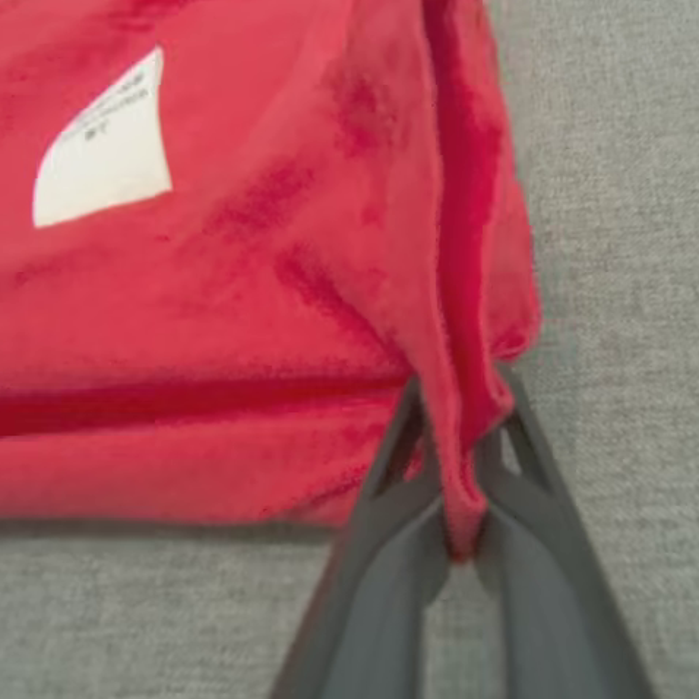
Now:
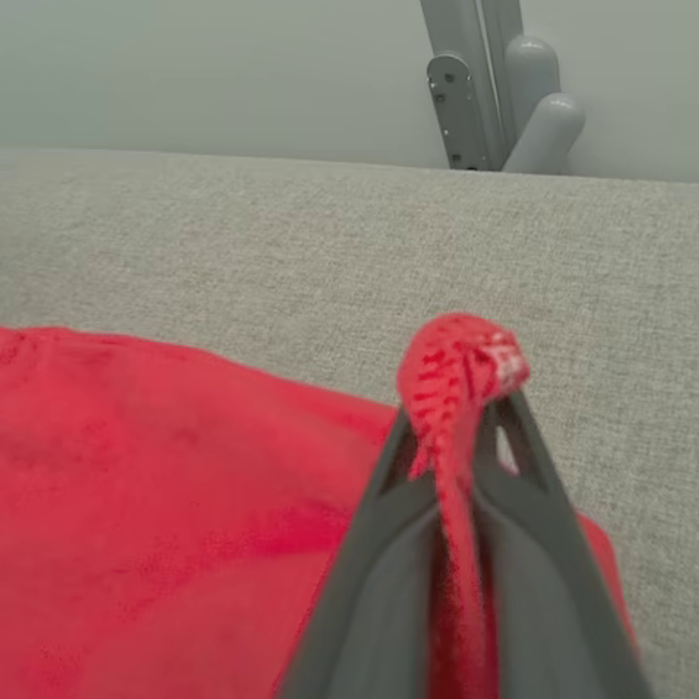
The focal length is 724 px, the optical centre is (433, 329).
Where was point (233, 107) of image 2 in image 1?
hidden
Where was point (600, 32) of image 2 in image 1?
out of view
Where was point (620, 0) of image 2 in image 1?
out of view
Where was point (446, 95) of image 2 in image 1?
out of view
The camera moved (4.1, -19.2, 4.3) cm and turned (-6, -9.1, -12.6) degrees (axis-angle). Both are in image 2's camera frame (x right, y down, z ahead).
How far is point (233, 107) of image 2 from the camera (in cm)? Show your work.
Match in image 1: hidden, so can't triangulate
Estimated depth ~ 66.7 cm
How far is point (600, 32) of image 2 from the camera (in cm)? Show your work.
Match in image 1: out of view, so can't triangulate
Estimated depth ~ 50.7 cm
